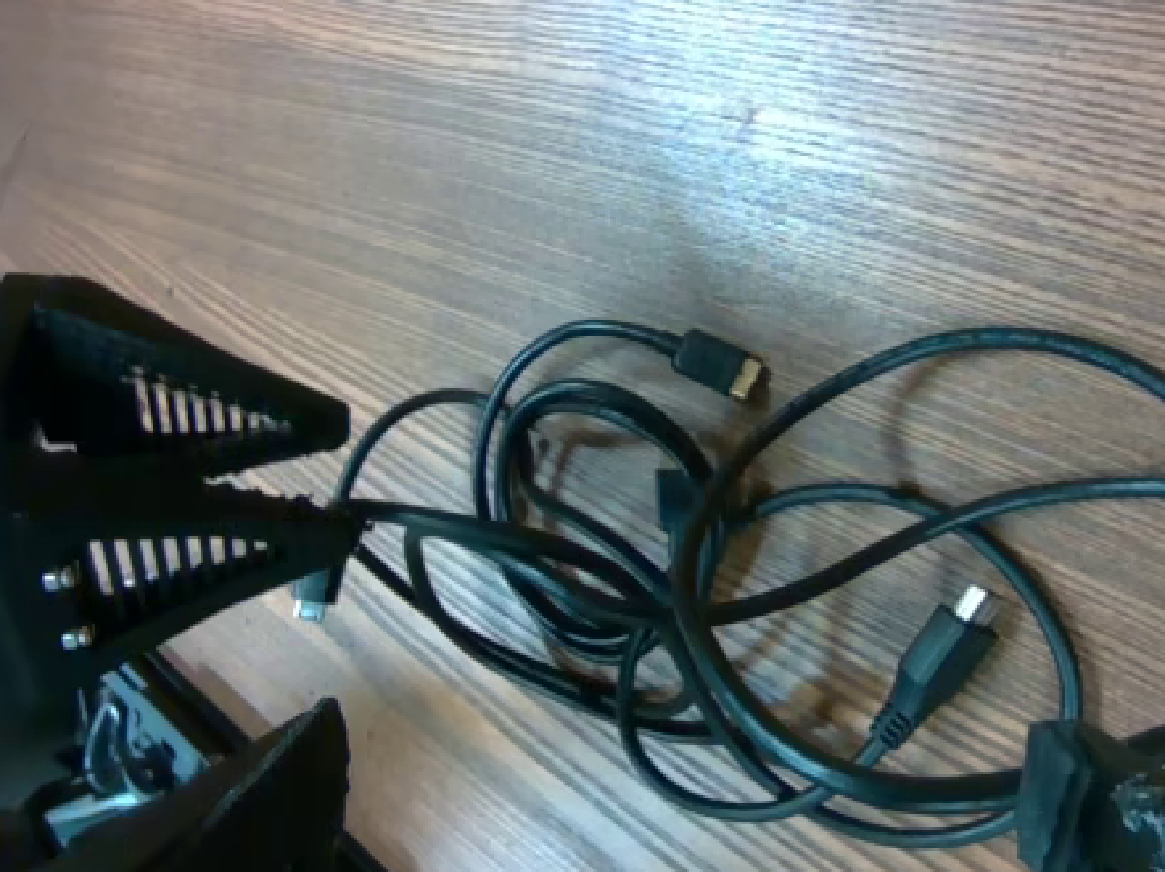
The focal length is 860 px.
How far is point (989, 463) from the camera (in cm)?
23.2
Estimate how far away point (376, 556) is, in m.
0.38
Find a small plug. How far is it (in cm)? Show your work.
Location: (709, 358)
Endpoints: (681, 346), (756, 384)
Span in the image = √((756 - 681)² + (384 - 346)²) = 84 px
Actual span ≈ 2.7 cm
Depth = focal length × actual span / span in the image = 860 × 2.7 / 84 = 27.6 cm
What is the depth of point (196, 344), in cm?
22.5
